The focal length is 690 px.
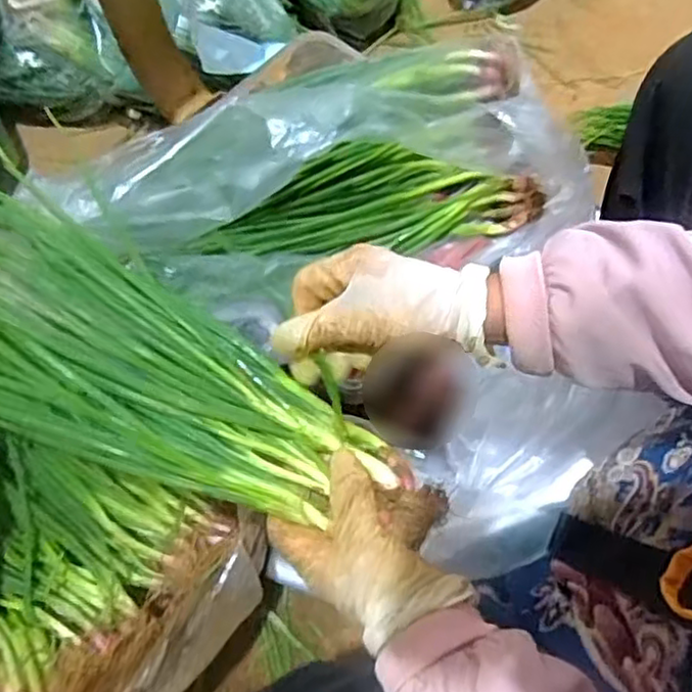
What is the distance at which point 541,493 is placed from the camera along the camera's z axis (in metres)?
0.570

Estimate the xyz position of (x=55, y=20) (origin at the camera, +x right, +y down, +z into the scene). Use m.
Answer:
(-0.378, -0.423, 0.936)

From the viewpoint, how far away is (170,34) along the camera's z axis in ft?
2.429

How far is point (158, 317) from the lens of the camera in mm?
445

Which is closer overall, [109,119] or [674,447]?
[674,447]

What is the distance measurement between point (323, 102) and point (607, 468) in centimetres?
33.2

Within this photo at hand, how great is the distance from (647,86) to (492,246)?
18.5 cm

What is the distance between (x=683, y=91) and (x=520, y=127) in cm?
12.6

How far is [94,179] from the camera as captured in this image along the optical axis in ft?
1.636

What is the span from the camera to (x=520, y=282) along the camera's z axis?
1.258ft

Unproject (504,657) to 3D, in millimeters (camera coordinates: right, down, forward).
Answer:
(77, 151, 327)

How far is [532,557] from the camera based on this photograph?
54.0 centimetres

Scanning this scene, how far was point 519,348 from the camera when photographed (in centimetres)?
39.4

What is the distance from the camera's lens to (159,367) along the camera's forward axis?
1.415 feet

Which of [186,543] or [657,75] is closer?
[657,75]

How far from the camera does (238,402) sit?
0.432 meters

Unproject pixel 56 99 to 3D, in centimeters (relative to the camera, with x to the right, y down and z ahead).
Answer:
(-39.9, -33.9, 98.7)

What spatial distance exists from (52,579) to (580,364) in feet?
1.447

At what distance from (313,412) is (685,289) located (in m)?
0.225

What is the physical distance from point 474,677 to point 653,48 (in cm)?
101.5

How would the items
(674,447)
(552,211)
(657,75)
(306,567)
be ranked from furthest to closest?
(552,211), (657,75), (674,447), (306,567)

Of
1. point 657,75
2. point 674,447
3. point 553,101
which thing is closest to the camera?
point 674,447

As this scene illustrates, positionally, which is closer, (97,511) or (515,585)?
(515,585)
